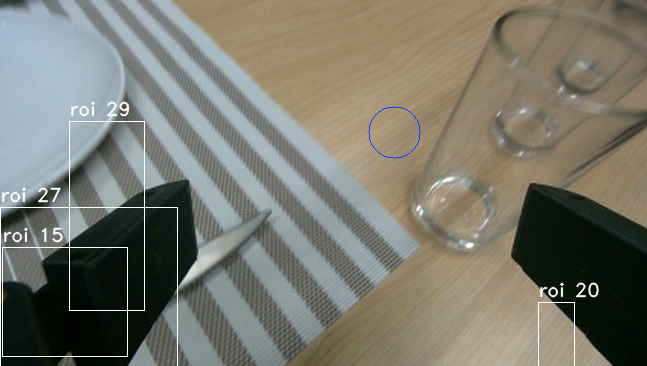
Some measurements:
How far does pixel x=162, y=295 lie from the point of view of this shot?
It's roughly 2.8 in from the lens.

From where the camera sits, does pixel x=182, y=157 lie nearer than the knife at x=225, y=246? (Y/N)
N.

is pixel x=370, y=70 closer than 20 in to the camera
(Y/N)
Y.

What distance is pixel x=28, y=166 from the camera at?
7.6 in from the camera.

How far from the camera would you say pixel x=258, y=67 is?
The camera is 10.5 in from pixel x=258, y=67.

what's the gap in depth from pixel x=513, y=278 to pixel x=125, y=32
3.8 in farther.

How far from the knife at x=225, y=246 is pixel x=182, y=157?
I'd say 2.9 in.

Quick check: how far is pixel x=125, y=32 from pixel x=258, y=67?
They're about 4.8 in apart.

